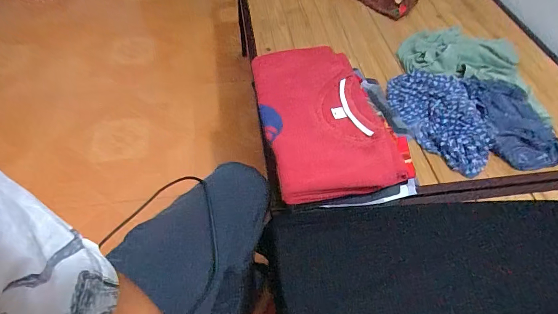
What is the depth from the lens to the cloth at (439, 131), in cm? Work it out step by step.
Edge pixels: (405, 73), (474, 177)
Actual span across the line of sight ≈ 26.1 cm
Apparent span = √((474 − 405)² + (177 − 73)²) = 125 px
Focal length ≈ 340 px
Depth = focal length × actual span / apparent span = 340 × 26.1 / 125 = 71.0 cm
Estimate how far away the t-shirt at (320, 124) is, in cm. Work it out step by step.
Edge pixels: (304, 48), (344, 196)
Actual span across the line of sight ≈ 27.9 cm
Apparent span = √((344 − 304)² + (196 − 48)²) = 153 px
Depth = focal length × actual span / apparent span = 340 × 27.9 / 153 = 62.0 cm
